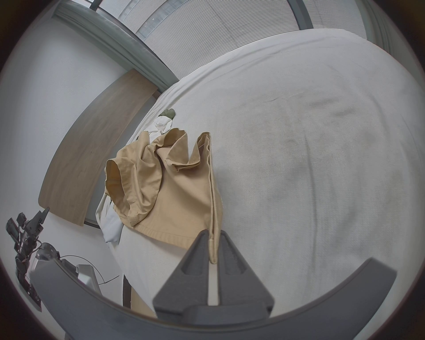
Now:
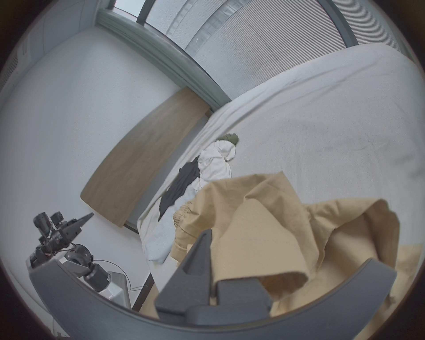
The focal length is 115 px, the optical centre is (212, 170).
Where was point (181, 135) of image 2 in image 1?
[127, 119]
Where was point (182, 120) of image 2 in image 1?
[128, 104]
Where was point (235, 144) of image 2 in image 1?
[172, 118]
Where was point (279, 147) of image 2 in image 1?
[204, 112]
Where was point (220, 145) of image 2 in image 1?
[157, 120]
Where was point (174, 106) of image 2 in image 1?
[119, 90]
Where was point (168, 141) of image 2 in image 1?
[114, 127]
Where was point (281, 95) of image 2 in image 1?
[219, 70]
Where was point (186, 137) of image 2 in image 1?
[133, 120]
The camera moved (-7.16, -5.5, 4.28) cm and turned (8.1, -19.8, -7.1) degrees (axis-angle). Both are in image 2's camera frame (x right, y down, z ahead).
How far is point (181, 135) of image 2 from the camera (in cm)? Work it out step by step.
Same point in image 1: (127, 119)
Lens distortion: too large to triangulate
Estimated depth ≈ 103.7 cm
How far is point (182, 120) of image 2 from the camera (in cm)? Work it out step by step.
Same point in image 1: (128, 104)
Lens distortion: too large to triangulate
Estimated depth ≈ 106.8 cm
